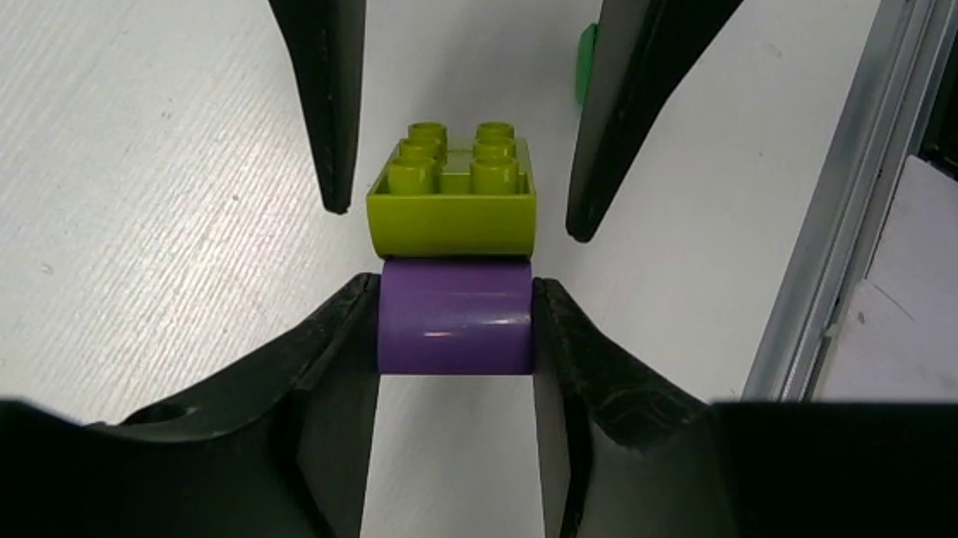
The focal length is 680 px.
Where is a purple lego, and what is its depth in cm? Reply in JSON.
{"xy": [451, 314], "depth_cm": 13.5}
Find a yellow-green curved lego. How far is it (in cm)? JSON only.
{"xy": [479, 209], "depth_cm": 12.9}
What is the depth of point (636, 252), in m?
0.375
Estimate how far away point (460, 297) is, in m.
0.136
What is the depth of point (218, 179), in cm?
33.3
